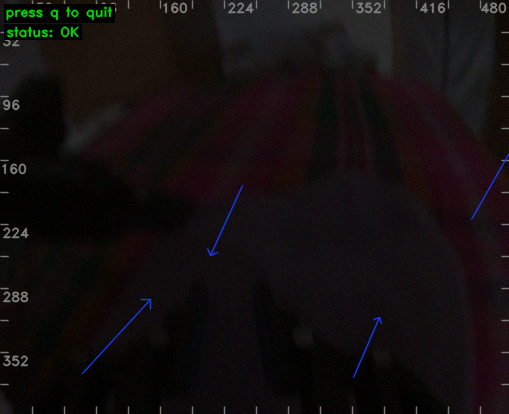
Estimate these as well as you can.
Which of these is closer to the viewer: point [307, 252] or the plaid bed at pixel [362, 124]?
Point [307, 252].
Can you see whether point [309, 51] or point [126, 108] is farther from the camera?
Point [309, 51].
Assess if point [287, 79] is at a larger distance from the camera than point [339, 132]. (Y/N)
Y.
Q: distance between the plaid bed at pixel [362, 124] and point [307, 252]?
26.6 cm.
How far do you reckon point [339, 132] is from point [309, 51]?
119.2 cm.
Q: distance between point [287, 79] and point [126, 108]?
41.9 cm.
